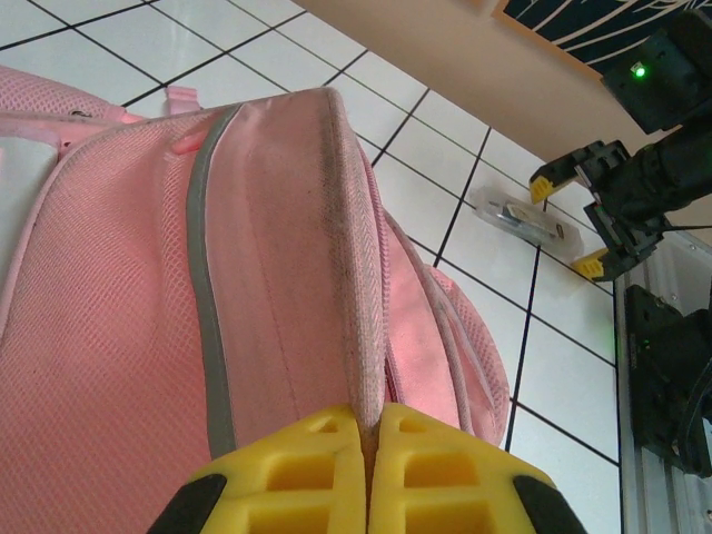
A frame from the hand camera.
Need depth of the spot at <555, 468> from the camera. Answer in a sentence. The depth is 32.2 centimetres.
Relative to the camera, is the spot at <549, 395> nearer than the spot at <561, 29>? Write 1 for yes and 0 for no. 1
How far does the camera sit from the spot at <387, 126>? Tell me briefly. Depth: 50.9 centimetres.
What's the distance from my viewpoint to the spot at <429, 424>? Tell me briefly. Approximately 8.2 centimetres.
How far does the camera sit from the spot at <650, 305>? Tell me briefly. 47.7 centimetres, roughly.
